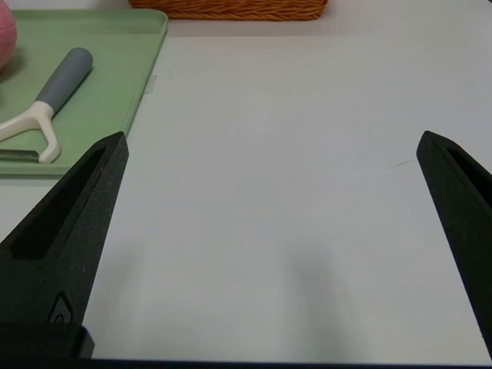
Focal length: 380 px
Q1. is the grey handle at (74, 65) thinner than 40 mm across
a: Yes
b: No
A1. a: Yes

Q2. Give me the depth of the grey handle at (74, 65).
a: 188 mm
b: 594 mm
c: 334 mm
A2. c: 334 mm

